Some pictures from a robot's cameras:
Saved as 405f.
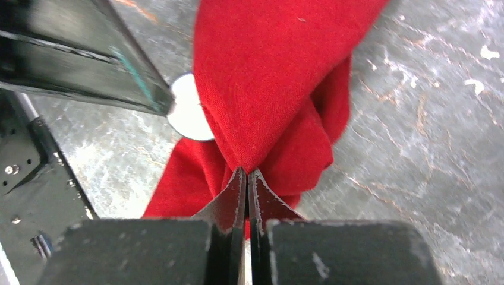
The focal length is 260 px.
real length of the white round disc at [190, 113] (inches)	1.4
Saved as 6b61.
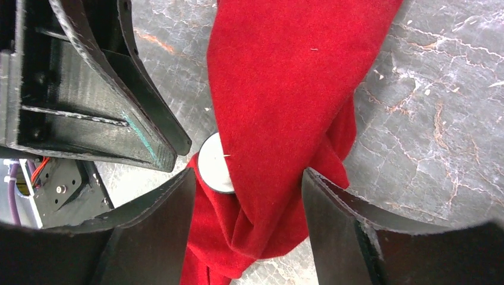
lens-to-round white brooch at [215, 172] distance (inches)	6.7
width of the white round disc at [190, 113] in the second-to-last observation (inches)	0.8
